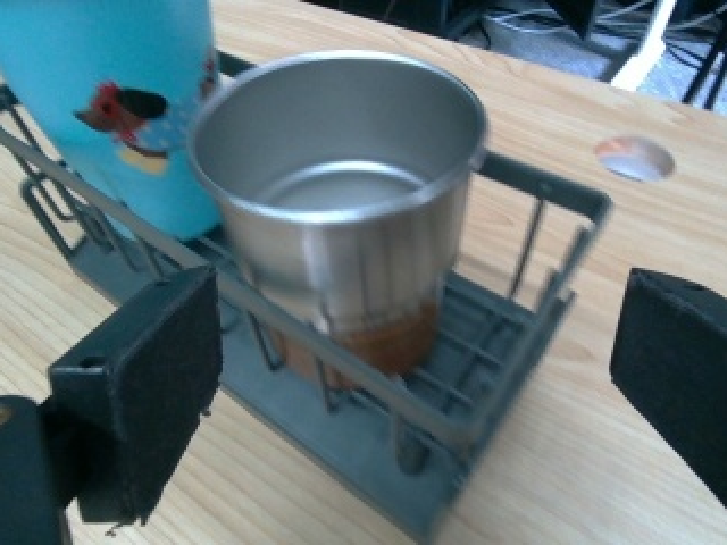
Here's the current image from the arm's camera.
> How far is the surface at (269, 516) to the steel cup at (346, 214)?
13.3cm
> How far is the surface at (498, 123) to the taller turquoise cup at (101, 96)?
27.2cm
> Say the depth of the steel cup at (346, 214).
11.6cm
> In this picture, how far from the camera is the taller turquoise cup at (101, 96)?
15.6cm
